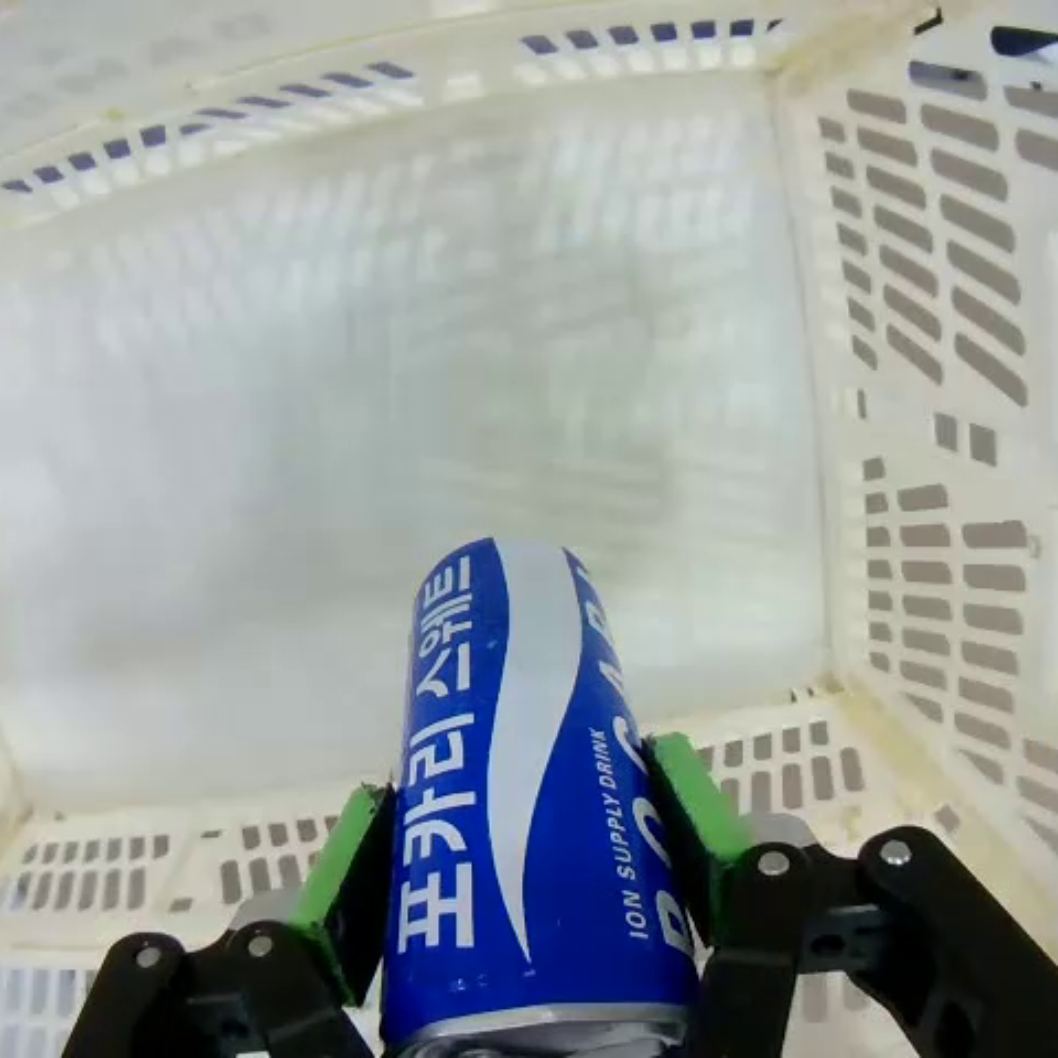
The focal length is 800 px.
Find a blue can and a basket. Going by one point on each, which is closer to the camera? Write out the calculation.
Blue can: at (538, 937), depth ≈ 9.3 cm
Basket: at (210, 309), depth ≈ 24.9 cm
Comparison: 9.3 < 24.9
Answer: blue can
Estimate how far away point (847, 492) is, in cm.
25.8
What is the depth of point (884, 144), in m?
0.178
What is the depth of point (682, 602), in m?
0.284
